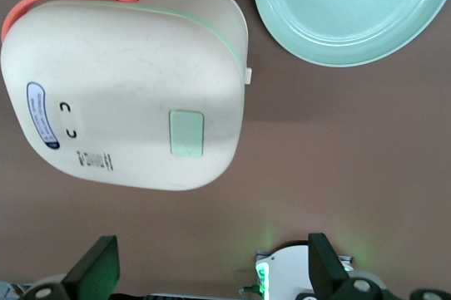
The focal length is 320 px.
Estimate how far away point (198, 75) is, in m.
0.222
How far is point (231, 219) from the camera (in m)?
0.588
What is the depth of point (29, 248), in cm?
70.7
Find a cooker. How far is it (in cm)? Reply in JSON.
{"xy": [126, 87], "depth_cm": 22.8}
